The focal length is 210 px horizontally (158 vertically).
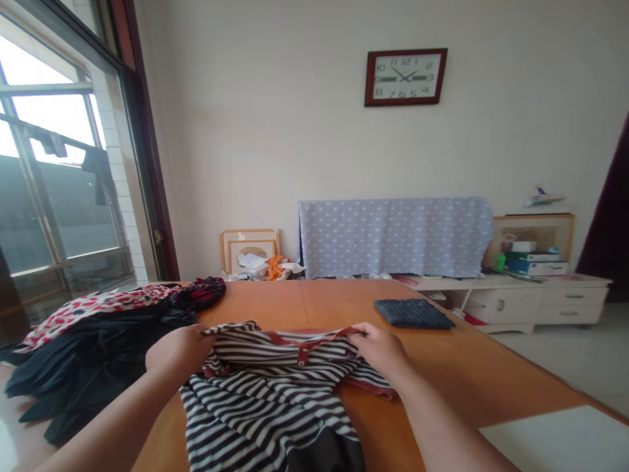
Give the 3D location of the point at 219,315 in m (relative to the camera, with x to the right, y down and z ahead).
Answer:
(-0.313, 0.348, 0.634)

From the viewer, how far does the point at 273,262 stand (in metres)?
1.509

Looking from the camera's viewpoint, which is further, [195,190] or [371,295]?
[195,190]

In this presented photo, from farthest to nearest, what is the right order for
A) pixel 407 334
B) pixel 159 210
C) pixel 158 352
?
pixel 159 210 → pixel 407 334 → pixel 158 352

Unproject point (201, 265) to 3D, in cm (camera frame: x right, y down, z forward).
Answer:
(-99.8, 34.8, 169.1)

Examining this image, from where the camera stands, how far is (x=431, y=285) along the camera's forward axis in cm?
161.5

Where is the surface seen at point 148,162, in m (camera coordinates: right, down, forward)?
(-1.060, -0.627, 1.196)

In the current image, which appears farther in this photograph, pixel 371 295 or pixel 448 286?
pixel 448 286

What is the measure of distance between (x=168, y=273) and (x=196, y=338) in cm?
143.7

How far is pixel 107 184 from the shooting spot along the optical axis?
1959 mm

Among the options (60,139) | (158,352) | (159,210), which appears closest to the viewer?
(158,352)

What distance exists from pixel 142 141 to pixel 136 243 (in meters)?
0.908

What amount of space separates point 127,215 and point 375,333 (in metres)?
1.771

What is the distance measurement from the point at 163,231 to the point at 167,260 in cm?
30.9

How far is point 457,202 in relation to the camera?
1661 millimetres

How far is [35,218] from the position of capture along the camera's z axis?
5.743 ft

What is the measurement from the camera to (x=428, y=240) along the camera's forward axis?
1685 mm

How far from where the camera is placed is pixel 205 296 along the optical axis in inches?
27.10

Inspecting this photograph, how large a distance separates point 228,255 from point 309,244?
29.09 inches

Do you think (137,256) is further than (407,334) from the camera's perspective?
Yes

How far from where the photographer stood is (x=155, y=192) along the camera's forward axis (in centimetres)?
125.1

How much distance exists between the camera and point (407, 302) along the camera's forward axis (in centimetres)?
72.9

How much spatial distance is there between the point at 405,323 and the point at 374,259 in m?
1.068
